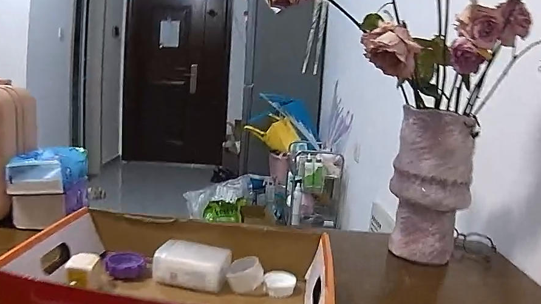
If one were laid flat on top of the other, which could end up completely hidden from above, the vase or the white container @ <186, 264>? The white container.
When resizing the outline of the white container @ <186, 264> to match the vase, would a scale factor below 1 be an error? Yes.
